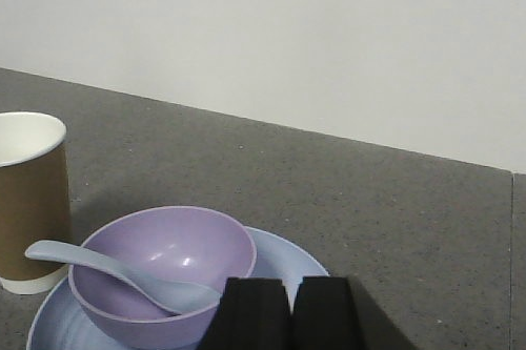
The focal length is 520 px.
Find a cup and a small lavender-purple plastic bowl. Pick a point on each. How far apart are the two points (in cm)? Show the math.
Cup: at (12, 203), depth ≈ 38.2 cm
Small lavender-purple plastic bowl: at (180, 243), depth ≈ 44.5 cm
Offset in the image plane ≈ 11.4 cm
Depth offset = 44.5 - 38.2 = 6.3 cm
Distance = √(offset in the image plane² + depth offset²) = √(11.4² + 6.3²) = 13.0 cm
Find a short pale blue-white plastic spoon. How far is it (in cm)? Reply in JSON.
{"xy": [180, 297], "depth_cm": 41.2}
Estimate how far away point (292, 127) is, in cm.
73.8
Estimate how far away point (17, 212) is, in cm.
38.8
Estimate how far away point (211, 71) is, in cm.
74.6
